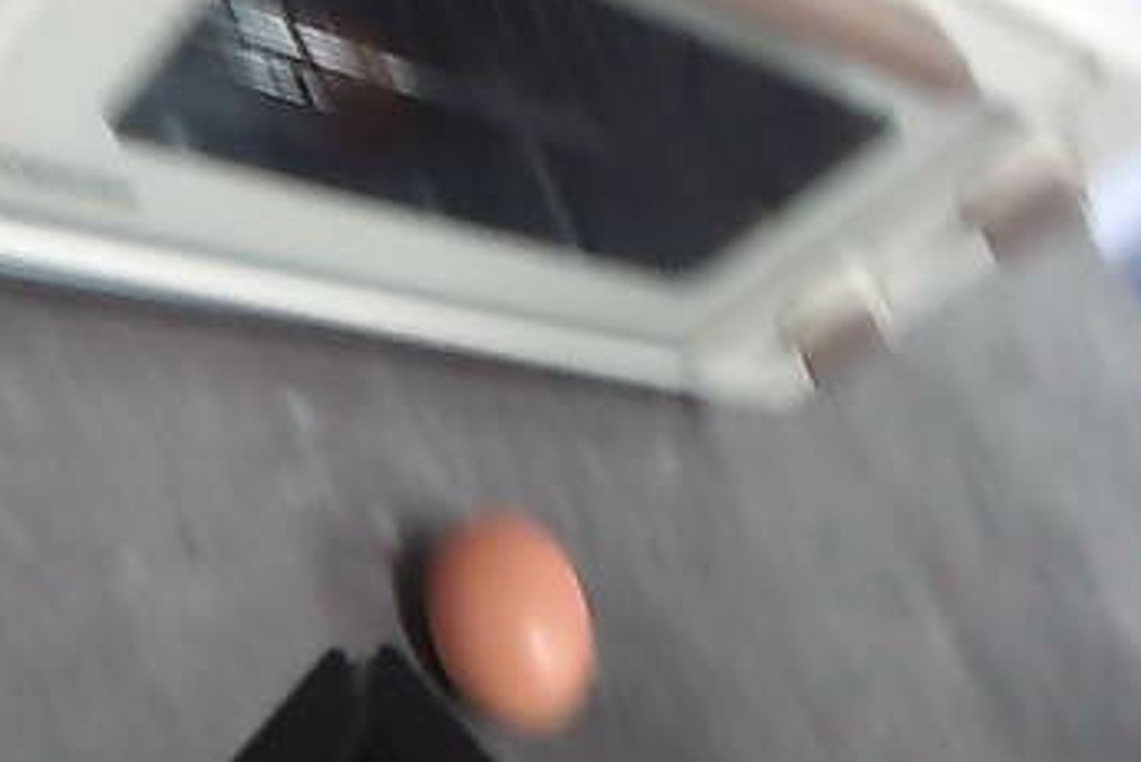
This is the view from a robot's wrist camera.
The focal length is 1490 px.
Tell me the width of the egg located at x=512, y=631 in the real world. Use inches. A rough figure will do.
2in.

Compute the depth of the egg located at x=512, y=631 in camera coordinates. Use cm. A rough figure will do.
40cm.

